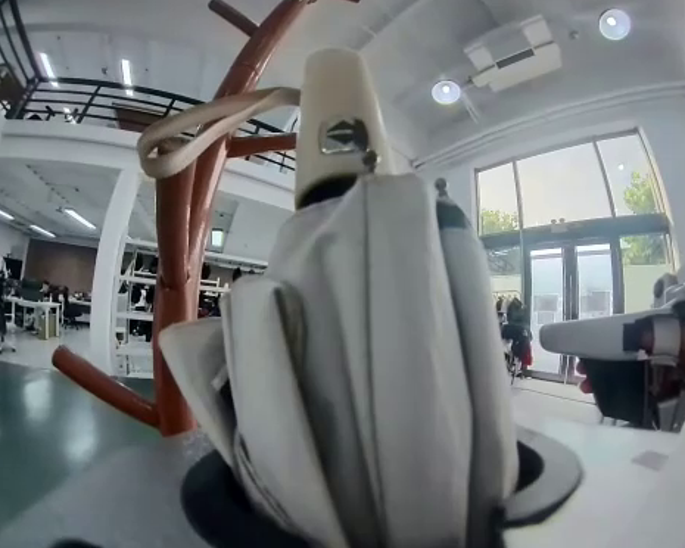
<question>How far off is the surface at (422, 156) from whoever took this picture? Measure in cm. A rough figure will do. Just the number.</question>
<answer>470</answer>
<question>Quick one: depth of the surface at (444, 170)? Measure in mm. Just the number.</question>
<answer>4533</answer>
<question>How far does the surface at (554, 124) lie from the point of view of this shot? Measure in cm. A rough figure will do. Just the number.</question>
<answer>252</answer>
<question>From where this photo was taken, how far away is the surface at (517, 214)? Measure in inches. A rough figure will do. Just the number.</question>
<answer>132</answer>
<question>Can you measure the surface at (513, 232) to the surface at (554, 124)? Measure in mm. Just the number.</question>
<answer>2234</answer>
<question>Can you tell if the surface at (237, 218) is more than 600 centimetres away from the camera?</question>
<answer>no</answer>
